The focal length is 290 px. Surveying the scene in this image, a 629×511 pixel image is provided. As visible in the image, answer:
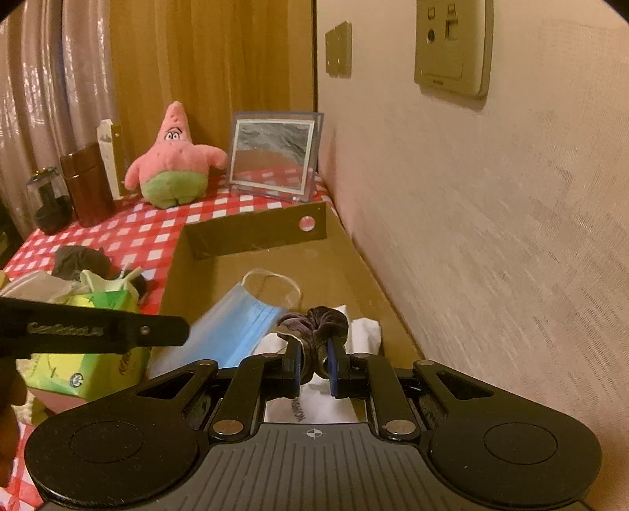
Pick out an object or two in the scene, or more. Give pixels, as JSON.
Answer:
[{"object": "ruched dark purple velvet scrunchie", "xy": [318, 318]}]

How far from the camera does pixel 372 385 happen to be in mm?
80

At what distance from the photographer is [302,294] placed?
36.5cm

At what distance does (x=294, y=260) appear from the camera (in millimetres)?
419

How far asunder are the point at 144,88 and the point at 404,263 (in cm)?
71.3

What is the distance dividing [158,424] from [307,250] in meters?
0.387

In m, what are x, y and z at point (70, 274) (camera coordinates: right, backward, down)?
(-0.384, -0.345, 0.006)

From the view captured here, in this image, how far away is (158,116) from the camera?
0.581 meters

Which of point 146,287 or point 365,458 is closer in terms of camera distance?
point 365,458

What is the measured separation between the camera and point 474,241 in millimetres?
162

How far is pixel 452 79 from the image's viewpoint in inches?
5.50

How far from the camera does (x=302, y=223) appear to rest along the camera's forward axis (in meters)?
0.436

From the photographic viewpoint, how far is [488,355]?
15.1cm

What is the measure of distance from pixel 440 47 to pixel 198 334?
0.347 meters

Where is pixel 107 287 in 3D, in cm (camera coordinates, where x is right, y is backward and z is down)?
(-29.1, -33.9, 2.4)

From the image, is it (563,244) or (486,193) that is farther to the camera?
(486,193)

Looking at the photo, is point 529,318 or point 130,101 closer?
point 529,318

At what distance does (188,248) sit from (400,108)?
324 mm
